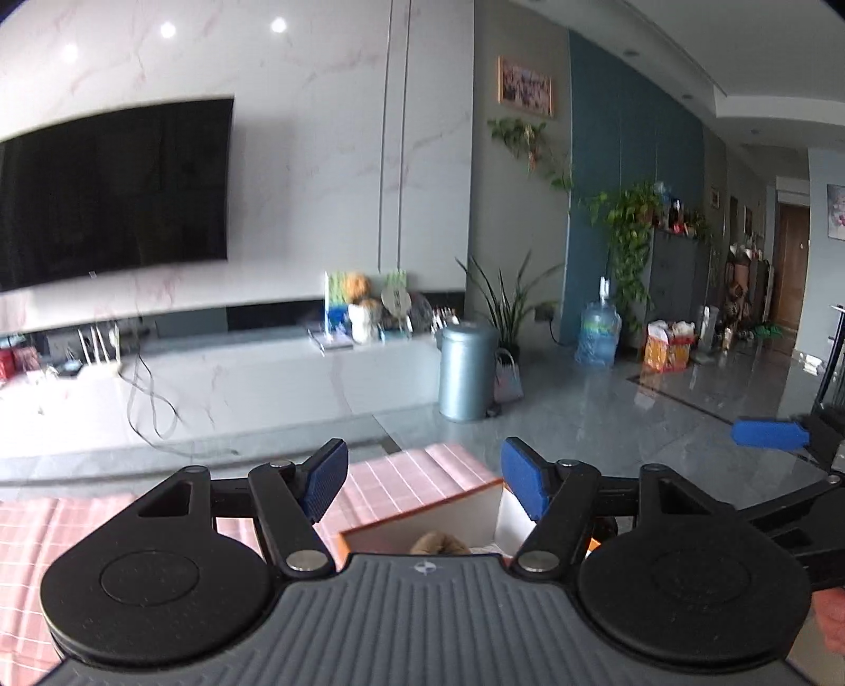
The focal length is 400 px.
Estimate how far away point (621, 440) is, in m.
1.518
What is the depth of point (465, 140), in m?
1.813
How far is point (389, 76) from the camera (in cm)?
153.8
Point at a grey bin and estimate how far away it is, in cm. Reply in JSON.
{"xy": [468, 358], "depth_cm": 160.3}
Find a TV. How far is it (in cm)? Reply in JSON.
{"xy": [127, 189], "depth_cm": 110.4}
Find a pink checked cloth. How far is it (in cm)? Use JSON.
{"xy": [444, 473], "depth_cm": 62.8}
